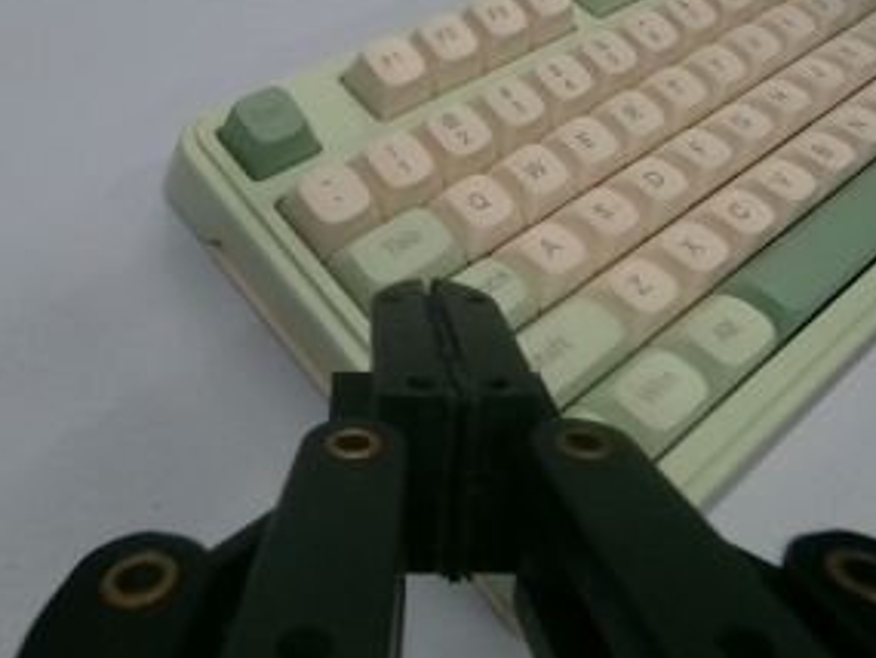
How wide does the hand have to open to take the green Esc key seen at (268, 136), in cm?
around 1.8 cm
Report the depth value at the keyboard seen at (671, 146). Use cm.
around 17.2 cm
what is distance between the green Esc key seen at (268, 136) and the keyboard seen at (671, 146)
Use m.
around 0.103 m
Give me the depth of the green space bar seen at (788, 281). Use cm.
around 15.0 cm
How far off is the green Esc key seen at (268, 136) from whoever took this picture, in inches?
around 6.1 in
